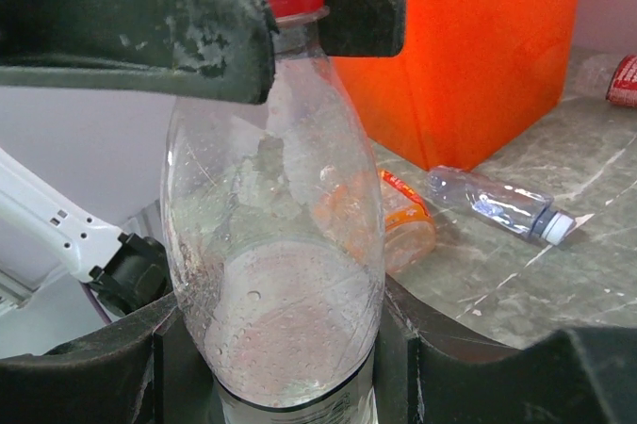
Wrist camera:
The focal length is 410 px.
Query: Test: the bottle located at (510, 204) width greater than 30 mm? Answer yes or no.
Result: Yes.
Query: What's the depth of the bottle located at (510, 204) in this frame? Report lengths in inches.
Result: Roughly 17.5 in.
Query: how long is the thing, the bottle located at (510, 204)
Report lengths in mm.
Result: About 168 mm.
